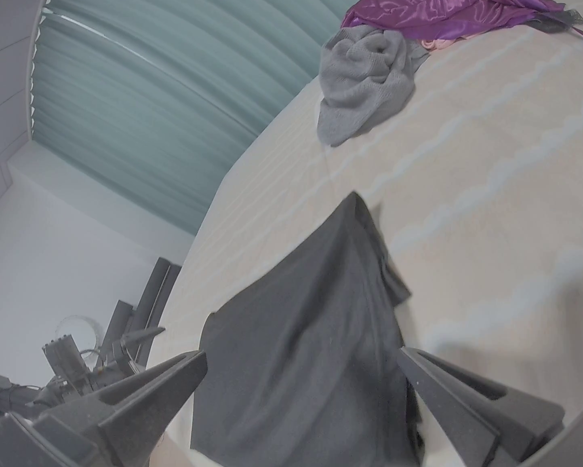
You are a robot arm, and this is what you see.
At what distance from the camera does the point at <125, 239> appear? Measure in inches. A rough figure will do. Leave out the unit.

78

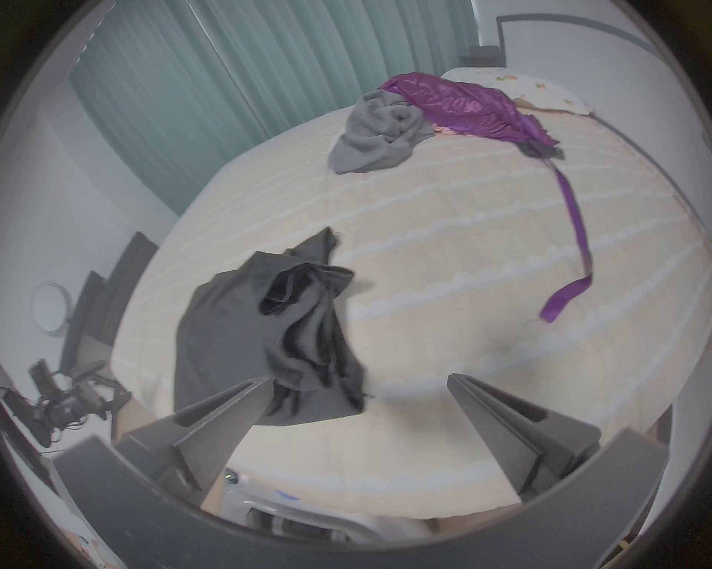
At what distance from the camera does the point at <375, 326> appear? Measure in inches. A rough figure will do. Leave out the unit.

7

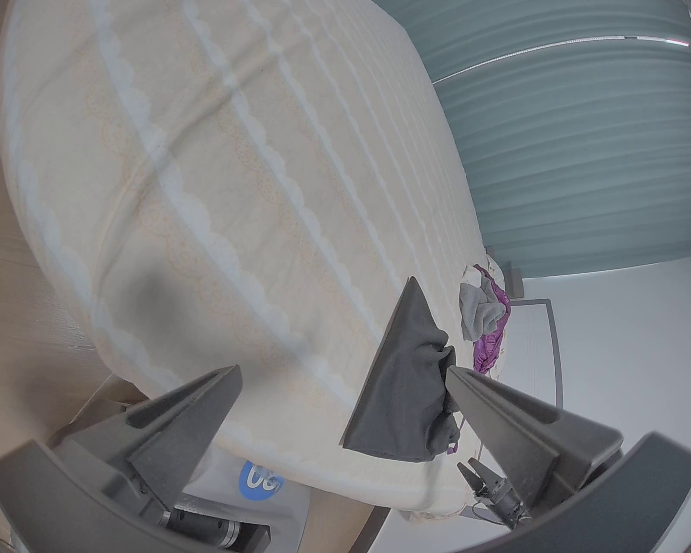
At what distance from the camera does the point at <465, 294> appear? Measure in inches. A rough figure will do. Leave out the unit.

23

